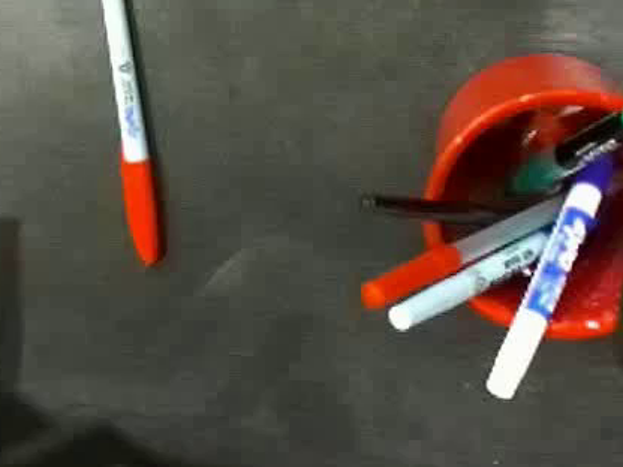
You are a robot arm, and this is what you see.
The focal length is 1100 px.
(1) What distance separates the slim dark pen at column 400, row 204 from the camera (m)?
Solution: 0.430 m
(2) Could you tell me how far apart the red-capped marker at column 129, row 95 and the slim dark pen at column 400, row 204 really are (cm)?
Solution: 13.0 cm
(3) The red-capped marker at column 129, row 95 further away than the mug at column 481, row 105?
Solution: yep
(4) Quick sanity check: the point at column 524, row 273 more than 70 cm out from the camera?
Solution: nope
